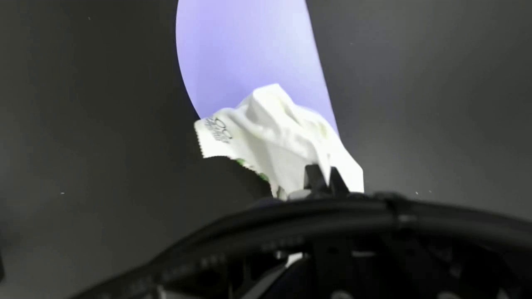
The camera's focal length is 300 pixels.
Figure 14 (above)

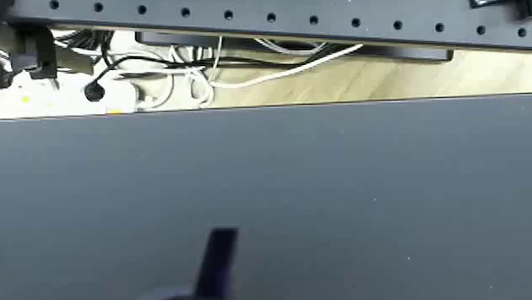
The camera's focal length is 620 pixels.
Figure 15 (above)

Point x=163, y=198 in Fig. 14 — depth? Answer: Estimated at 12.1 inches.
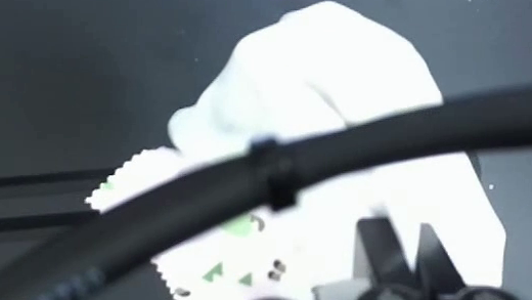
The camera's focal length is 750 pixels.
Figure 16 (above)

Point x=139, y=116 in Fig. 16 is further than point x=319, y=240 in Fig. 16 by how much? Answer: My estimate is 11.2 inches.
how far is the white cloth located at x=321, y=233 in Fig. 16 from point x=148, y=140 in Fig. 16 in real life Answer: The distance is about 11.9 inches.
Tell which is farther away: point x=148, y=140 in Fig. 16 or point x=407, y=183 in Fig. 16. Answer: Point x=148, y=140 in Fig. 16 is farther.
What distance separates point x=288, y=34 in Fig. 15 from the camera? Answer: Looks like 17.4 inches.
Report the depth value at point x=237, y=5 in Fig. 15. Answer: It's roughly 17.3 inches from the lens.
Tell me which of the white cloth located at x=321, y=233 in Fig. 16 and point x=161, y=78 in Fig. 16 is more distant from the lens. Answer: The farther one is point x=161, y=78 in Fig. 16.
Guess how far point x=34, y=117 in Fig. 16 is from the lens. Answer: Estimated at 18.0 inches.
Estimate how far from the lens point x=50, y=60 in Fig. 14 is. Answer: Roughly 10.6 inches from the viewpoint.
